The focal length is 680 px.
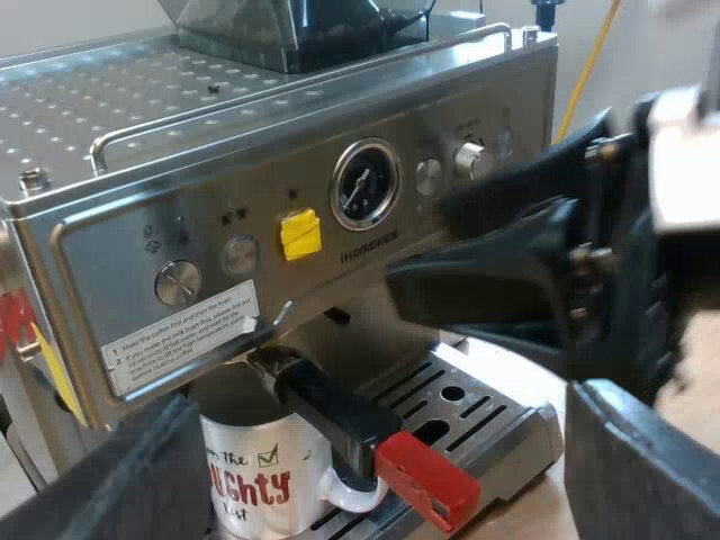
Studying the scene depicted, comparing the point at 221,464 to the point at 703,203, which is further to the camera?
the point at 221,464

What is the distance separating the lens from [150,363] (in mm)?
281

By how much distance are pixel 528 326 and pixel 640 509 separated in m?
0.112

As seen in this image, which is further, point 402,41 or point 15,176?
point 402,41

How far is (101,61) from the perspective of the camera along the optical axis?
1.348 feet

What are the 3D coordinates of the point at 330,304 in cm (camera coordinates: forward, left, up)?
(34.4, 2.0, -0.9)

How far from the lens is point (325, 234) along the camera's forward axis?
32.5 cm

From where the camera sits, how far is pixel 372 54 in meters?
0.386

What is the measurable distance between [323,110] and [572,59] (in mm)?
1372

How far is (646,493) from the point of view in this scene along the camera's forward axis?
88mm

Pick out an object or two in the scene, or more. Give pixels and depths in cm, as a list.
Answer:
- bean hopper [293, 28]: 34.6 cm
- white mug [253, 478]: 39.8 cm
- yellow sticker [300, 234]: 30.9 cm
- slotted drip tray [473, 411]: 51.8 cm
- pressure gauge [363, 183]: 33.2 cm

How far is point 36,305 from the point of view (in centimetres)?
25.3

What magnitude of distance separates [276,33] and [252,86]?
3.4 centimetres

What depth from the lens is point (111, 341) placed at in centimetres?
26.6

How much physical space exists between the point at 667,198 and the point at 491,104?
0.203 metres

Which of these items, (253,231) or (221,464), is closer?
(253,231)

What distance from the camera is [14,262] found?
25.3 centimetres

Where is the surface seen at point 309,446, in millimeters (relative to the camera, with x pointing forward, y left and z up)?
(406, 35, -95)
